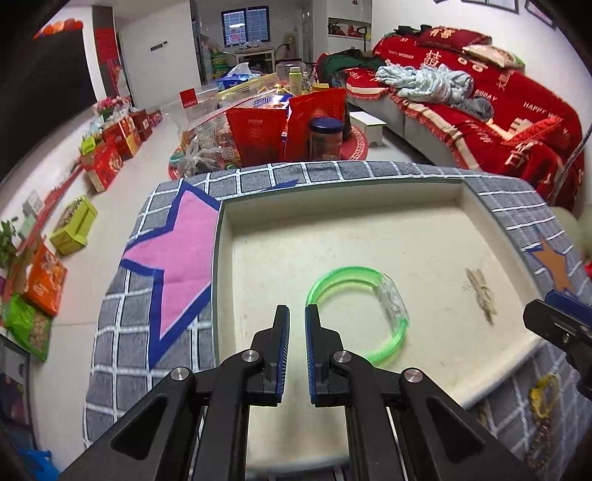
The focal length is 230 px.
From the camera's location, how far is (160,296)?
180 millimetres

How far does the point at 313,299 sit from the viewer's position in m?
0.17

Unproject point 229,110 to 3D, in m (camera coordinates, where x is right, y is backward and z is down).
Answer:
(-0.182, -0.494, -0.376)

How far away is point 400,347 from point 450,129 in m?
1.19

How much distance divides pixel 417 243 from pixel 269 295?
15.2 cm

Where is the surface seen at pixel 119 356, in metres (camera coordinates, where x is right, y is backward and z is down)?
(-0.158, -0.141, 0.091)

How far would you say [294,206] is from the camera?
21.8 centimetres

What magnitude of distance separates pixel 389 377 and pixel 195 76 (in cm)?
481.3

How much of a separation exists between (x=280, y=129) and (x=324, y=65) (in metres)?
2.24

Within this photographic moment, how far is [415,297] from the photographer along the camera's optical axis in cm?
17.2

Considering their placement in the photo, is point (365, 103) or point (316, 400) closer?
point (316, 400)

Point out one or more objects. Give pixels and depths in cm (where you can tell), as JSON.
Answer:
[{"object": "green bangle", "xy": [357, 313]}, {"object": "yellow chain", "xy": [542, 389]}, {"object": "red sofa", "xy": [500, 111]}, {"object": "jar", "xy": [326, 139], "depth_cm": 54.9}, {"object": "shallow cream tray", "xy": [370, 192], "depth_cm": 22.2}, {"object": "beige hair clip", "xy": [481, 294], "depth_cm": 16.5}]

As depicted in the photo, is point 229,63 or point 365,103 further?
point 229,63

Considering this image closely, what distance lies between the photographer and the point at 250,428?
11.6cm

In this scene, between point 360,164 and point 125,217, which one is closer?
point 360,164

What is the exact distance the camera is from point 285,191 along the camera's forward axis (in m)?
0.21

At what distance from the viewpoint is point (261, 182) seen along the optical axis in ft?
0.90

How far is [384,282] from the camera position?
6.68 inches
